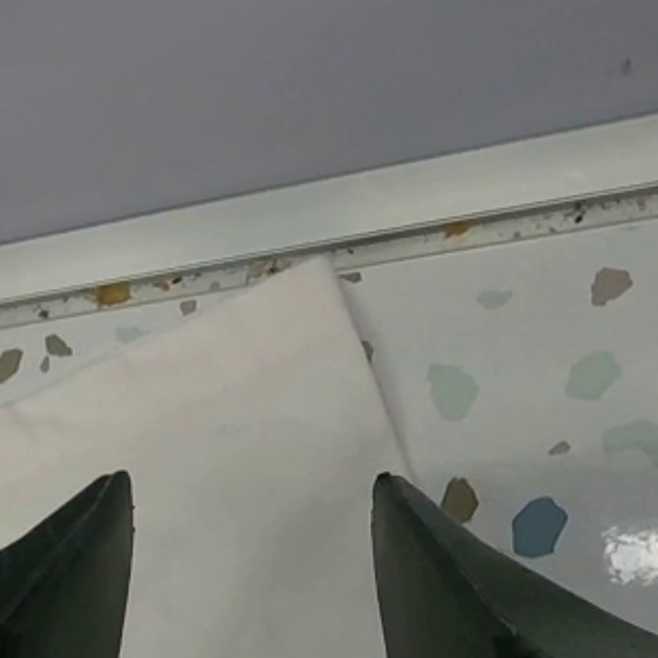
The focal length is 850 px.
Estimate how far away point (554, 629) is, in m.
0.082
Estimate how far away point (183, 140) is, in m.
0.244
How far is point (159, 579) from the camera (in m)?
0.238
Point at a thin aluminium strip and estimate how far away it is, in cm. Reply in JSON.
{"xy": [412, 191], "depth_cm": 23.1}
